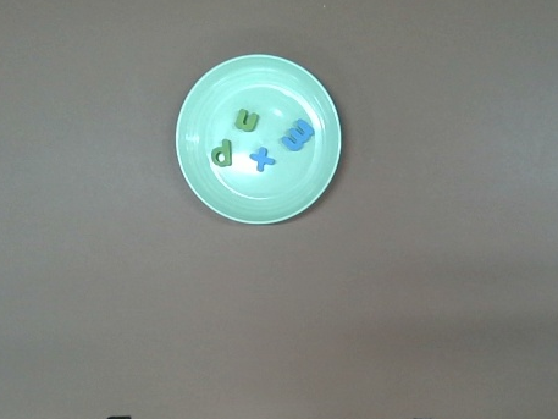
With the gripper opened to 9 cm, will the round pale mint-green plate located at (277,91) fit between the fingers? No
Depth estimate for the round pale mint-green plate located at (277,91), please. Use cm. 57.9 cm
